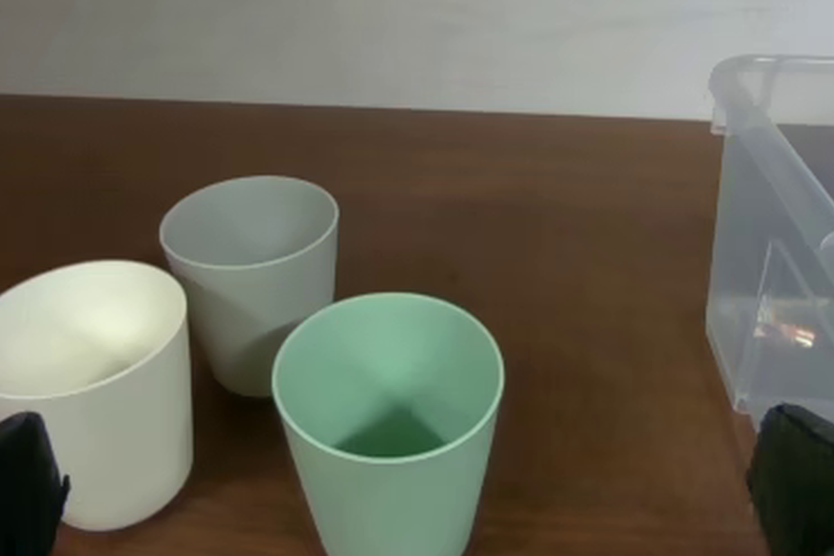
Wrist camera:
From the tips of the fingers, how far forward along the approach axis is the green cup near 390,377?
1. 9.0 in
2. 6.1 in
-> 2.
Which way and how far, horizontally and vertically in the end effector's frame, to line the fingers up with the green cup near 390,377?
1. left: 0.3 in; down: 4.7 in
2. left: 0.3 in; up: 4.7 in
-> 1.
